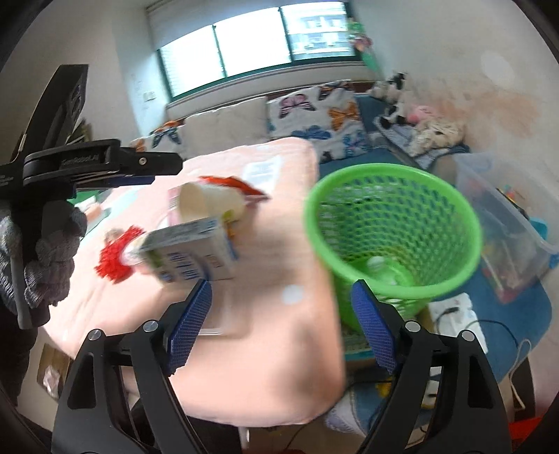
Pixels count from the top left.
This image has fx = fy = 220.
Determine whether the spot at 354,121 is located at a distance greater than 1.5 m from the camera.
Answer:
no
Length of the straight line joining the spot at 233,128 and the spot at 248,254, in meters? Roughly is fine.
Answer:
Approximately 1.13 m.
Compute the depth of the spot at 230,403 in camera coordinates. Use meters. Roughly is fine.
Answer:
I'd say 0.13 m.
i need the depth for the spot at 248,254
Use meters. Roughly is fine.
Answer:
0.27 m or so.
